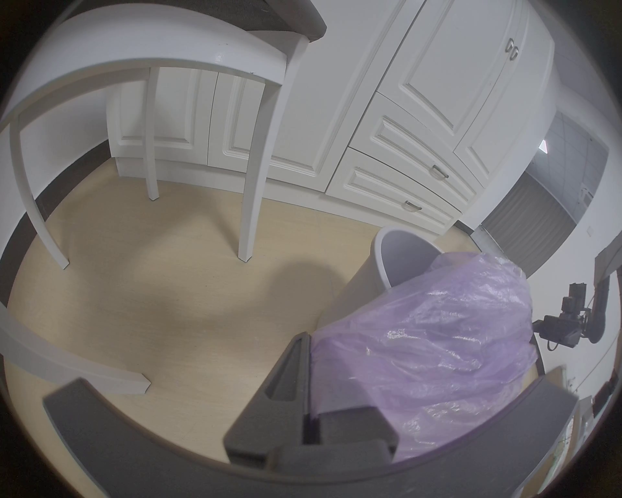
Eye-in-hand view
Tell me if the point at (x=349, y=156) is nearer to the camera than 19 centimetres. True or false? False
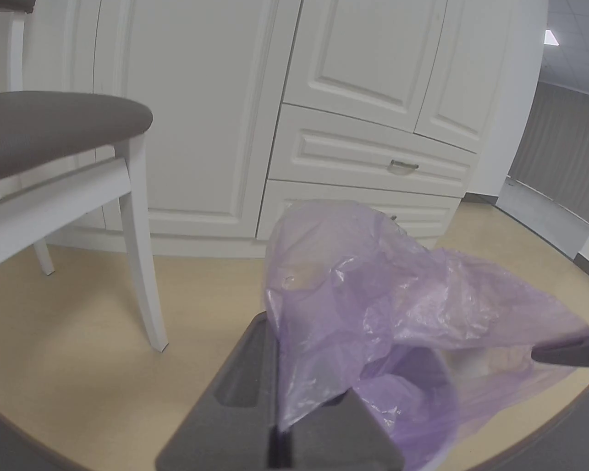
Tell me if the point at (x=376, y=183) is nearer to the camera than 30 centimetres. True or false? False
